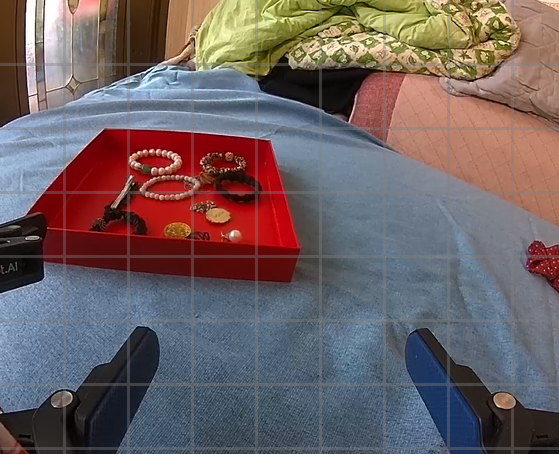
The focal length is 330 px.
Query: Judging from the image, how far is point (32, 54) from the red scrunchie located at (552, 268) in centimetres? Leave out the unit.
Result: 130.9
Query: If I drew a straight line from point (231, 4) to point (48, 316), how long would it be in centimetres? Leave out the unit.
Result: 89.0
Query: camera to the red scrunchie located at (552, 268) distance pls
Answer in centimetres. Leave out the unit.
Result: 30.6
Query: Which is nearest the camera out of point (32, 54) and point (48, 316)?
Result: point (48, 316)
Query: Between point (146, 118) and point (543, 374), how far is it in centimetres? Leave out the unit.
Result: 64.1
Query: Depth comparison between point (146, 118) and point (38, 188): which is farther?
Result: point (146, 118)
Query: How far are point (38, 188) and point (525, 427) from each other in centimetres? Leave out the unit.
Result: 44.3
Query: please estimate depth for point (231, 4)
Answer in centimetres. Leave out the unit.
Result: 75.8
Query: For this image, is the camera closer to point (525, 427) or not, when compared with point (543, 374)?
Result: yep
